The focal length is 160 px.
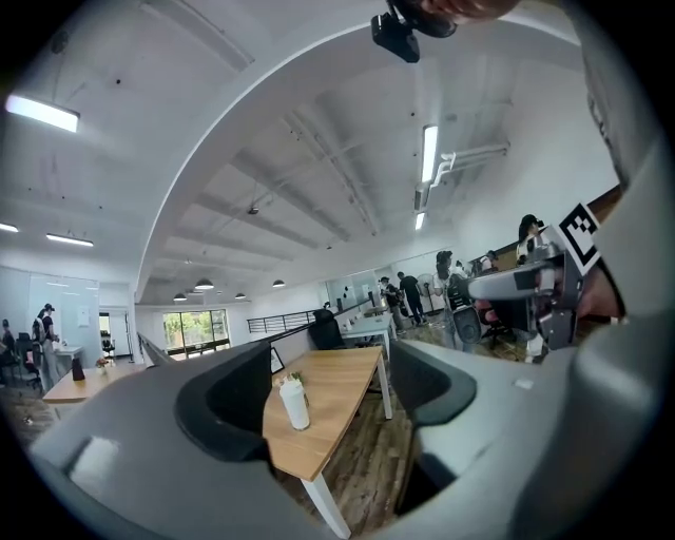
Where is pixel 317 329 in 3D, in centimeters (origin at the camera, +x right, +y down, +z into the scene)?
(-19.9, 74.9, 182.2)

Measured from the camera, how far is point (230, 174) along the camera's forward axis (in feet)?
8.067

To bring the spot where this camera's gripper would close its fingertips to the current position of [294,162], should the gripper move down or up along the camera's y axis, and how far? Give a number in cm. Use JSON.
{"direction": "up", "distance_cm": 196.2}

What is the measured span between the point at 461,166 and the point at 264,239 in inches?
227.39

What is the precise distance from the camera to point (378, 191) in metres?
3.694

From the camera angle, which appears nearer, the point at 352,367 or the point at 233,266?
the point at 352,367

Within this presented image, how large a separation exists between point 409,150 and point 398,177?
805 millimetres

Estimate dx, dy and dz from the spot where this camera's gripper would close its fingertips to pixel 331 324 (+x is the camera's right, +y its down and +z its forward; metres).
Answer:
(-0.047, 0.702, 1.913)

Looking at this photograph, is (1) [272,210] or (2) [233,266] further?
(2) [233,266]

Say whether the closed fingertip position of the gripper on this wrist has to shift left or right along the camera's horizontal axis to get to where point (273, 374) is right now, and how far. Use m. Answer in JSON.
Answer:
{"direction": "left", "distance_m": 0.485}

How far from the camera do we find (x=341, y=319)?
8.196ft

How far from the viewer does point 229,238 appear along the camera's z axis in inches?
184.60

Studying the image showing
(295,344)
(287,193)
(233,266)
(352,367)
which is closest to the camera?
(352,367)

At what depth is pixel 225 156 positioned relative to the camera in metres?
0.747

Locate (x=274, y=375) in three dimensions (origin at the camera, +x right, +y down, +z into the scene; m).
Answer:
(-0.460, 0.839, 1.041)

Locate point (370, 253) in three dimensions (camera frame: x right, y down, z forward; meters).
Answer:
(1.332, -0.497, 5.786)

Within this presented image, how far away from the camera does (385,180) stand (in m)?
3.317

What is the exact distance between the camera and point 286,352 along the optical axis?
1.348 meters

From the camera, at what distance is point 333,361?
120.0cm

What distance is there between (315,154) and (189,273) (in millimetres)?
6371

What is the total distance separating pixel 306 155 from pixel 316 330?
2.807m

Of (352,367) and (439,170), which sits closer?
(352,367)

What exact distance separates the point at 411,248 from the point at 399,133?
3.970 meters

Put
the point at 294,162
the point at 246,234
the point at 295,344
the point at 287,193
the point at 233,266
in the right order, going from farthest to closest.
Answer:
the point at 233,266, the point at 246,234, the point at 287,193, the point at 294,162, the point at 295,344

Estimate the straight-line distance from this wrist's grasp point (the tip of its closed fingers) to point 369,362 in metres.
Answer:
1.144

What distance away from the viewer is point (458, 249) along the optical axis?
4666mm

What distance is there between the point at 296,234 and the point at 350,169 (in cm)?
348.7
